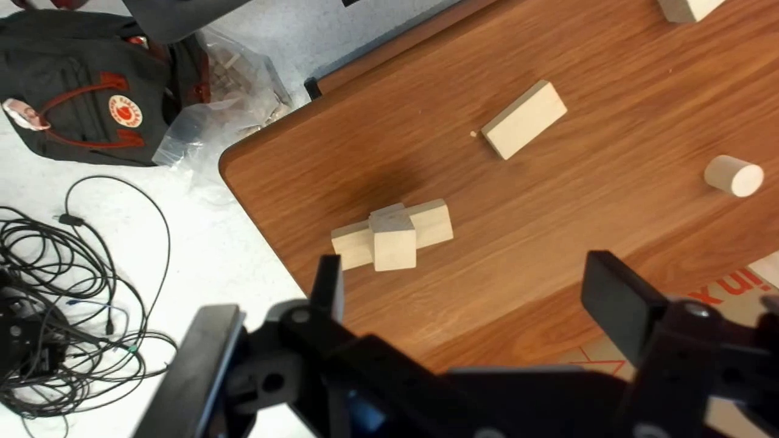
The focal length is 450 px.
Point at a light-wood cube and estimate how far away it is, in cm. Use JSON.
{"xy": [537, 110], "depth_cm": 33.4}
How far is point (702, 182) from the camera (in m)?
0.39
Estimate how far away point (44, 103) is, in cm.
83.0
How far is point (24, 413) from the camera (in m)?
1.28
